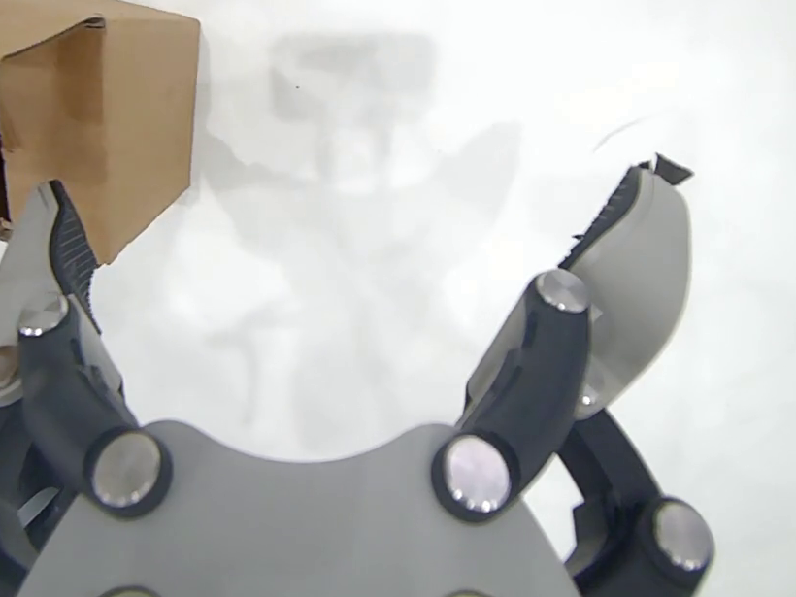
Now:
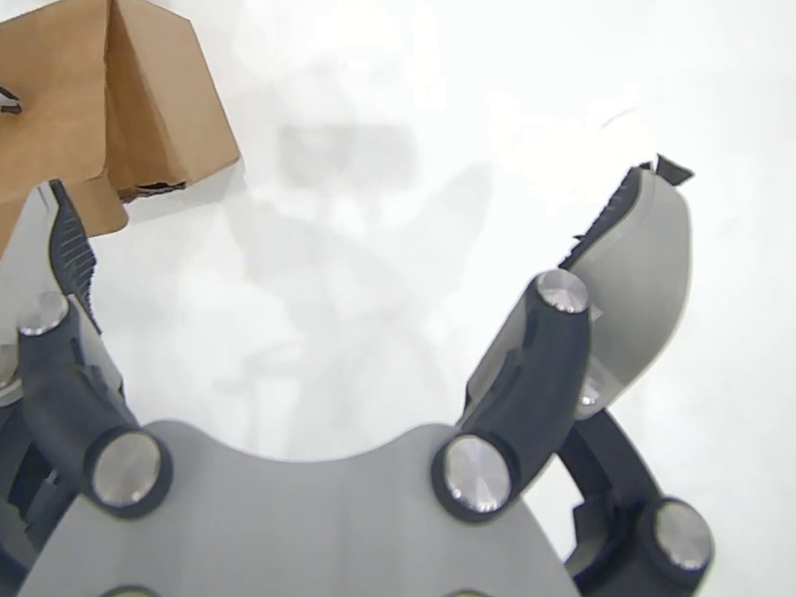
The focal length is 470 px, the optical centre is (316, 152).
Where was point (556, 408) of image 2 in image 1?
on the gripper
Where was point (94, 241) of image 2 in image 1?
hidden
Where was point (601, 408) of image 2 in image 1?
on the gripper
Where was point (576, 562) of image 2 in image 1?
on the gripper
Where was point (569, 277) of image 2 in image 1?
on the gripper
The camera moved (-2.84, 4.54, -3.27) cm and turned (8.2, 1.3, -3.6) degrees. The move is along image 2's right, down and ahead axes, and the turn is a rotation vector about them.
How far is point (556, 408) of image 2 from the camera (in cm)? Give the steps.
In image 1: it moves with the camera, so can't triangulate
Estimated depth ≈ 6.6 cm
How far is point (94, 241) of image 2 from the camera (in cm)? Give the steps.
In image 1: hidden, so can't triangulate
Estimated depth ≈ 27.2 cm
